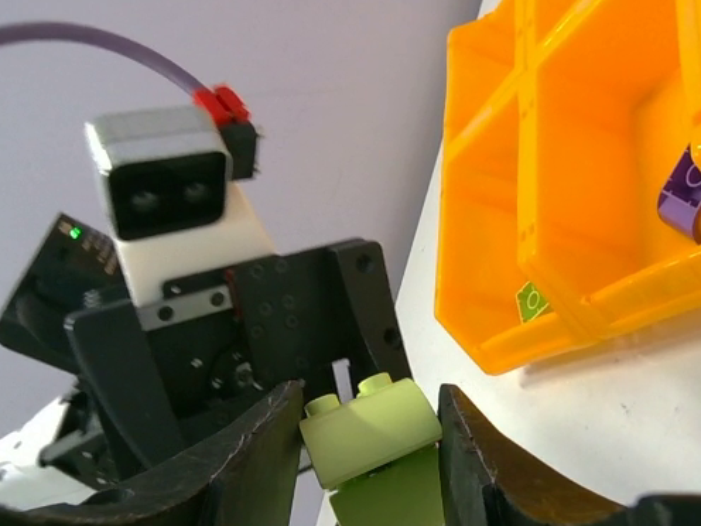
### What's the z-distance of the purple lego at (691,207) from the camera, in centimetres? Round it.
28 centimetres

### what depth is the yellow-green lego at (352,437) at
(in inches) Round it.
5 inches

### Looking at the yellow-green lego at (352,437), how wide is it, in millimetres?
17 millimetres

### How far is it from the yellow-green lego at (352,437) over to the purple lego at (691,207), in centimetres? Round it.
24 centimetres

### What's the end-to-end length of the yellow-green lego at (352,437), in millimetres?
31 millimetres

